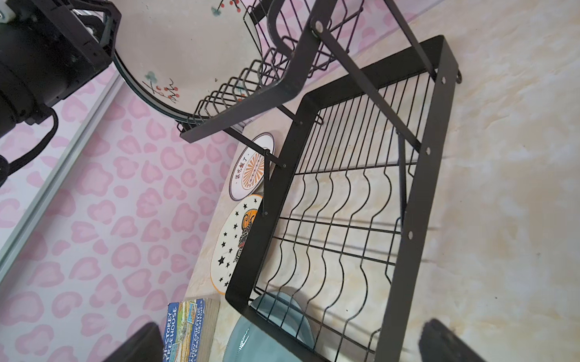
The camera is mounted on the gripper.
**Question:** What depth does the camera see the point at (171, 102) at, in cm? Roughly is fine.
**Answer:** Roughly 33 centimetres

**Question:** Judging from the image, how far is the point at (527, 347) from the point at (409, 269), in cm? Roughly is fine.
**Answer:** Roughly 10 centimetres

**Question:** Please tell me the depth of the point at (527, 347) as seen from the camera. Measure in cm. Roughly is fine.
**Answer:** Roughly 22 centimetres

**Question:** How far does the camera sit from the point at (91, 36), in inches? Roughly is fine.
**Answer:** Roughly 9 inches

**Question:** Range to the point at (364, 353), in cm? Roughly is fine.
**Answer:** Roughly 31 centimetres

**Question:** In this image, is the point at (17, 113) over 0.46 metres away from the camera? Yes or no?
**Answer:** No

